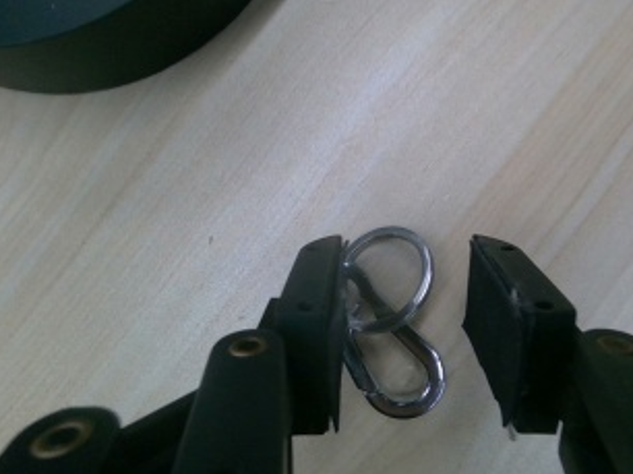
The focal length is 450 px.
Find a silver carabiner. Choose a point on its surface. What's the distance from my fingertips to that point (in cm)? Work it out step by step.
Where the fingertips would meet: at (402, 274), depth ≈ 11.4 cm
Silver carabiner: at (392, 321), depth ≈ 12.4 cm
Ahead = object depth - fingertip depth = 12.4 - 11.4 = 1.0 cm
Right of the fingertips ≈ -0.2 cm
Down from the fingertips ≈ 1.4 cm
Straight-line distance = √(ahead² + right² + down²) = √(1.0² + (-0.2)² + 1.4²) = 1.7 cm
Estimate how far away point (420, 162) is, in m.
0.131
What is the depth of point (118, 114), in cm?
13.4
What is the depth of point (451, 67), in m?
0.131
